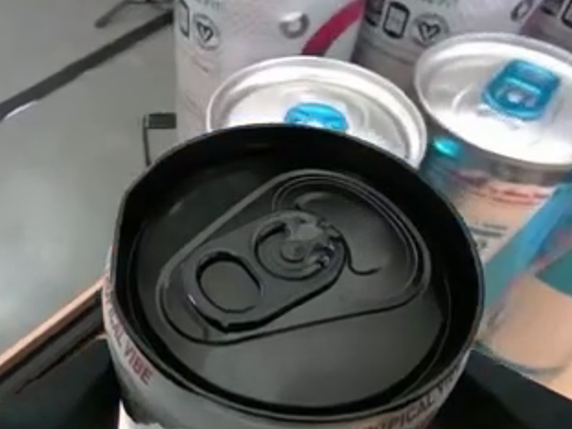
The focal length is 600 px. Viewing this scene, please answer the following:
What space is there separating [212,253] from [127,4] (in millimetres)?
2362

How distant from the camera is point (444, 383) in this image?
82mm

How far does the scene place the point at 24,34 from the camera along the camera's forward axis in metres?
2.041

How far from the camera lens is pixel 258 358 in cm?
8.2

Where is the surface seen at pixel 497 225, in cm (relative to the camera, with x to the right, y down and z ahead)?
(5.3, 0.3, 16.0)

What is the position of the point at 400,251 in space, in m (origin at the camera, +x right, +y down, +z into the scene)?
(0.017, 0.006, 0.095)

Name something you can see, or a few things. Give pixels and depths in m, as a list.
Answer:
- black-topped can [291,293]: 0.088 m

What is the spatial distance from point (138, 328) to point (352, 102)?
0.294 feet

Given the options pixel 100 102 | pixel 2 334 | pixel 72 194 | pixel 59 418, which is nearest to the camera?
pixel 59 418

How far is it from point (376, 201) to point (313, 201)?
1.0 cm

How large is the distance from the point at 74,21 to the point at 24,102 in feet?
1.557

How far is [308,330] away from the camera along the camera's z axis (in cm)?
8.5

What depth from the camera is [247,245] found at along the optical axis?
92mm

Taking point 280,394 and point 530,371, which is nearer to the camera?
point 280,394

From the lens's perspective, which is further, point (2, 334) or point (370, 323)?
point (2, 334)

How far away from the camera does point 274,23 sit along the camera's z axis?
0.529 feet

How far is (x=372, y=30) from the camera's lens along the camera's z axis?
192mm

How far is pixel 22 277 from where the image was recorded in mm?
1384
